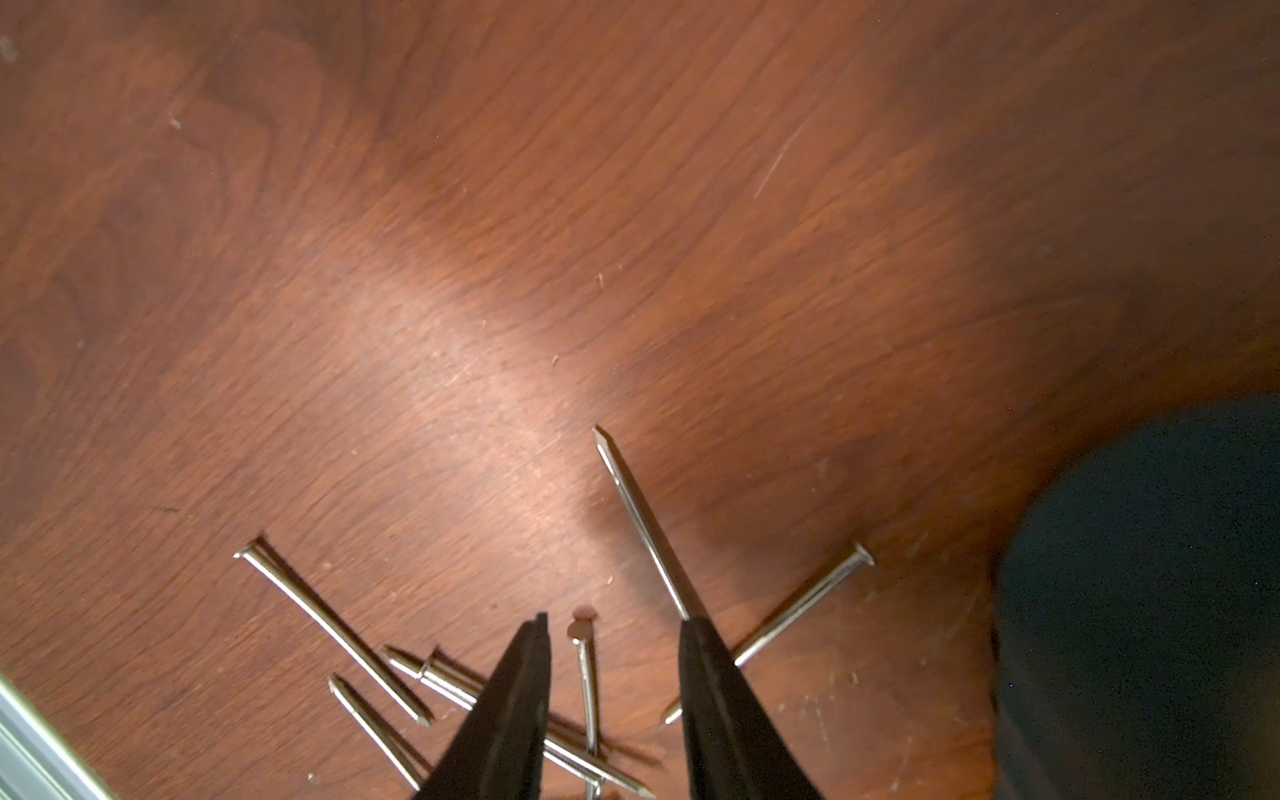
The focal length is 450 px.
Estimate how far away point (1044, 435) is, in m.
0.10
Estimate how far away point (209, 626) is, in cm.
14.1
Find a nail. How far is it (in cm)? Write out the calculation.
Position in the image: (264, 559)
Opposite edges: (246, 544), (431, 712)
Size in pixels = √((431 − 246)² + (712 − 544)²) = 250 px
True size ≈ 7.1 cm
Depth = focal length × true size / size in pixels = 450 × 7.1 / 250 = 12.8 cm
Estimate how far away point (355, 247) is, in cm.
10.5
